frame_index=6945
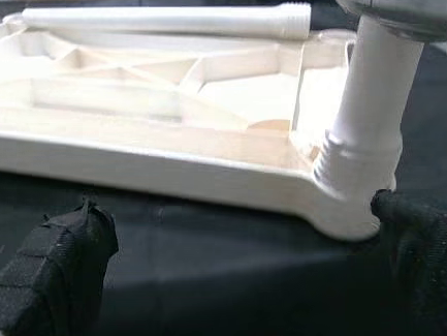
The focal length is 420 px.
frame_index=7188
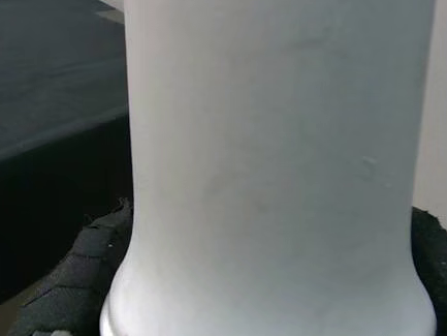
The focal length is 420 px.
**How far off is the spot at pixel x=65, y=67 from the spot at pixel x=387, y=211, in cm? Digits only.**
37.7

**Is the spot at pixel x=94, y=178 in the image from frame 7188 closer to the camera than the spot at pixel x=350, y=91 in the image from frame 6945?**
Nope.

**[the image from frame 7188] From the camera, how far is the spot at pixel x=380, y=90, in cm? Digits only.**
5.3

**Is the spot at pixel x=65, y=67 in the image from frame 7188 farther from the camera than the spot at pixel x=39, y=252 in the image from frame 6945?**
Yep.

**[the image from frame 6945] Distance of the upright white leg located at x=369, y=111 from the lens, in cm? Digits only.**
22.8

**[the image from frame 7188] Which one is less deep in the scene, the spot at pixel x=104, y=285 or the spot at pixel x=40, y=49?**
spot at pixel x=104, y=285

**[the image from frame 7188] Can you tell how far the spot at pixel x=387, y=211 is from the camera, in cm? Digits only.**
5.7

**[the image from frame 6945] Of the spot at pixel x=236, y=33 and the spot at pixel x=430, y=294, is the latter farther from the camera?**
Nope.

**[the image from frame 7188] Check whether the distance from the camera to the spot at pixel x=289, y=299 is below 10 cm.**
Yep.

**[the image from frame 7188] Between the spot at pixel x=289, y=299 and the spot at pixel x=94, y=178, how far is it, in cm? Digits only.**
29.4

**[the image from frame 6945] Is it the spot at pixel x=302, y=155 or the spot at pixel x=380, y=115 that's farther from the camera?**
spot at pixel x=302, y=155

